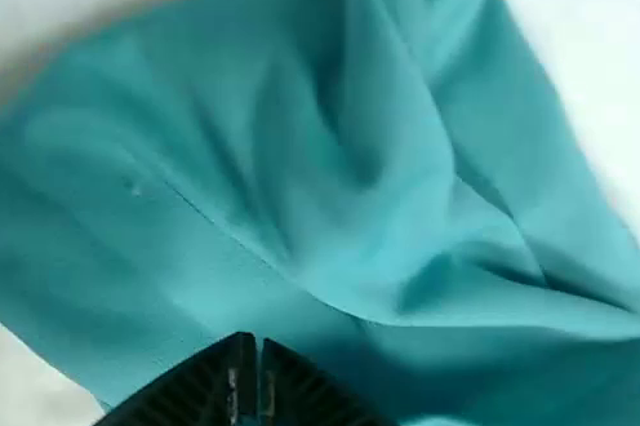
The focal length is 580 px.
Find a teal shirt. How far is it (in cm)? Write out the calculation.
Location: (289, 180)
Opposite edges: (95, 397), (573, 134)
Span in pixels = √((573 − 95)² + (397 − 134)²) = 546 px
Actual span ≈ 14.7 cm
Distance from the camera = focal length × actual span / span in pixels = 580 × 14.7 / 546 = 15.6 cm
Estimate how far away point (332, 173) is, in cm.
14.5
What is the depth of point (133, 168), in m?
0.150
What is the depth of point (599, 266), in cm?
15.9
